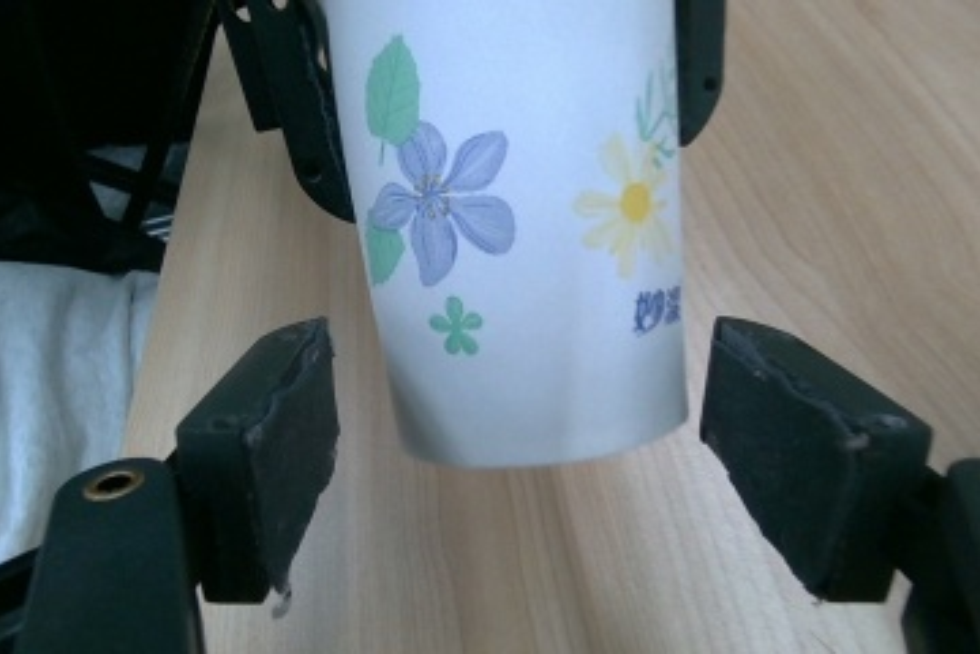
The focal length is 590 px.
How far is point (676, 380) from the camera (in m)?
0.097
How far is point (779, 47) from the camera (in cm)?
27.9
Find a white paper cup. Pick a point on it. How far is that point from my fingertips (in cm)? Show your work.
Where the fingertips would meet: at (519, 361), depth ≈ 11.2 cm
White paper cup: at (507, 104), depth ≈ 8.1 cm
Forward = object depth − fingertip depth = 8.1 − 11.2 = -3.1 cm
Right of the fingertips ≈ -0.4 cm
Down from the fingertips ≈ -3.7 cm
Total distance = √(forward² + right² + down²) = √((-3.1)² + (-0.4)² + (-3.7)²) = 4.8 cm
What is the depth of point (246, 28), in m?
0.099
